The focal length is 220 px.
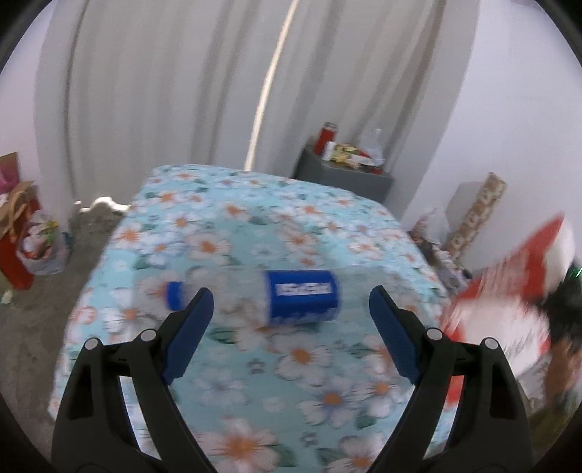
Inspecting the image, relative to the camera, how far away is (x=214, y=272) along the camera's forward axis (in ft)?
0.855

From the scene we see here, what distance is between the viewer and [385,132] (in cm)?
136.3

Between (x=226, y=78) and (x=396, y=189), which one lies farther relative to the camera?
(x=396, y=189)

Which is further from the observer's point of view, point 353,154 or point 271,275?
point 353,154

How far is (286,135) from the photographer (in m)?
1.090

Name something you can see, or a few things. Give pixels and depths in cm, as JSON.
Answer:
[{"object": "bed", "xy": [255, 226], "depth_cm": 35.9}]

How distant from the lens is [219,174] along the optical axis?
0.473 m

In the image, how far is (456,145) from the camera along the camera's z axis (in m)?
1.089

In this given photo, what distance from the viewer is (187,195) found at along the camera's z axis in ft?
1.220

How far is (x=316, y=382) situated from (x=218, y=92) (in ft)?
3.553

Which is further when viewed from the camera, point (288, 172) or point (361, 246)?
point (288, 172)

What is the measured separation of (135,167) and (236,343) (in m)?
1.096

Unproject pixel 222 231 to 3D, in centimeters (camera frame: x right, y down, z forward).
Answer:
(-10.5, -0.1, 32.6)

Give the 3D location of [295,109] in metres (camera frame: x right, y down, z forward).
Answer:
(0.018, -0.622, 1.018)

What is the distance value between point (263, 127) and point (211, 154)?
0.949 ft

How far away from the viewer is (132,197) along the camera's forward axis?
0.970m

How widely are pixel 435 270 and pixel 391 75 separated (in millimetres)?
1300

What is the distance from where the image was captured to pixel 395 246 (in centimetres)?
45.4
